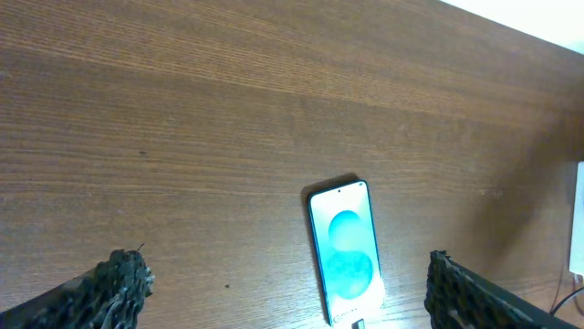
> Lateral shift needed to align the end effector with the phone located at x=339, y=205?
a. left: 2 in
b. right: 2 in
b
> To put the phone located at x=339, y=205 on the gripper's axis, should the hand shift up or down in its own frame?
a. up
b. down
b
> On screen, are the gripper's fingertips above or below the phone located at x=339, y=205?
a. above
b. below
b
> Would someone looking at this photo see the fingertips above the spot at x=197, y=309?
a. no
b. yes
b
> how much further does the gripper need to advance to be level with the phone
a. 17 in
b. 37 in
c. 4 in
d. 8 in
d
